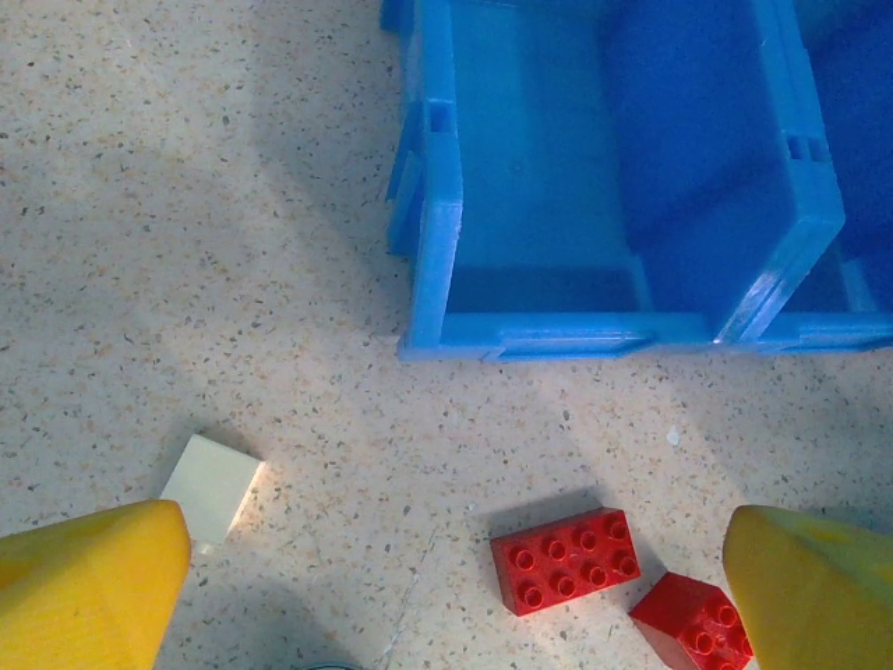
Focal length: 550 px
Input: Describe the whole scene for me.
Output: The camera looks down on a pale speckled surface with blue plastic bins at the top right. Two red studded bricks and a cream-white block lie below the bins. Two yellow gripper fingertips reach in from the lower left and lower right.
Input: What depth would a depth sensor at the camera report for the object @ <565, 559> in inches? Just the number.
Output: 9.8
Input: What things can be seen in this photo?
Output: Blue bins, red bricks, a white block, yellow gripper fingers
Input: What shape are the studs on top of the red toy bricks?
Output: The studs are round, like short cylinders.
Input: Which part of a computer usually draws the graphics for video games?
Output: The graphics card, or GPU
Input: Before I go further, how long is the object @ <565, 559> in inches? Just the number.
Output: 2.6
